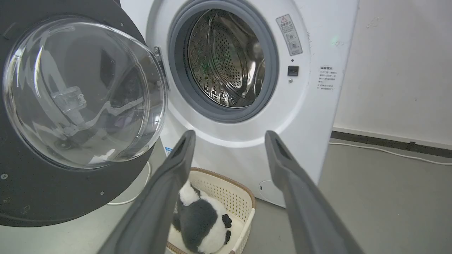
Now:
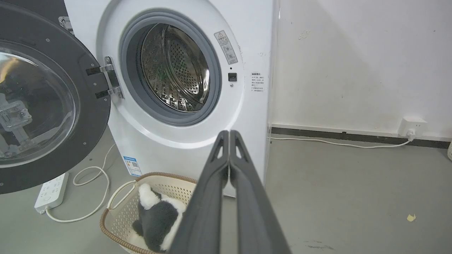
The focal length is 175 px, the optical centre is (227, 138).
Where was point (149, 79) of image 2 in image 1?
[194, 71]
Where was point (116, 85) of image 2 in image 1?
[164, 76]
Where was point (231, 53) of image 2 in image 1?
[295, 42]
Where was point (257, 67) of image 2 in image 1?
[328, 59]
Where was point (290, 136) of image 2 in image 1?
[342, 139]
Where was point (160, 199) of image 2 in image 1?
[200, 197]
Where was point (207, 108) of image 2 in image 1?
[257, 105]
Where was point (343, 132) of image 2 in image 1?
[412, 142]
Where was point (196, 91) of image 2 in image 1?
[239, 85]
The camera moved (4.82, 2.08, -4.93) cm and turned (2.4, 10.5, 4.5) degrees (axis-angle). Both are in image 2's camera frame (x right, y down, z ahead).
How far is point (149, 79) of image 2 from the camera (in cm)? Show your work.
In image 1: (194, 71)
Lens distortion: small
With the camera's turn undone = (194, 71) rotated by (-2.4, -10.5, -4.5) degrees = (155, 80)
Disparity in x = 155 - 149 = 6 px, too small to triangulate
Estimated depth ≈ 65.7 cm
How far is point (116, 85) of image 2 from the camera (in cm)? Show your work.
In image 1: (164, 76)
Lens distortion: small
With the camera's turn undone = (164, 76) rotated by (-2.4, -10.5, -4.5) degrees = (121, 86)
Disparity in x = 121 - 116 = 5 px, too small to triangulate
Estimated depth ≈ 58.7 cm
